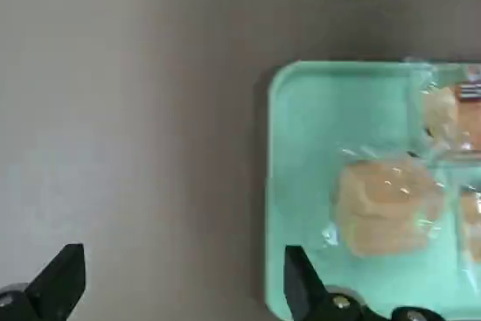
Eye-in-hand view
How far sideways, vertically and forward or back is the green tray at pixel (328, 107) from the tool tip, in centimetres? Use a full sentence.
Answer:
In gripper coordinates, the offset from the fingertips to the green tray at pixel (328, 107) is 12.9 cm to the right, 6.0 cm up and 19.6 cm forward.
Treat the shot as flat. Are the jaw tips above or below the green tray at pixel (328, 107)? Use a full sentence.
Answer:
The jaw tips appear below the green tray at pixel (328, 107) in the shot.
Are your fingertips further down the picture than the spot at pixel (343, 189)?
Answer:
Yes.
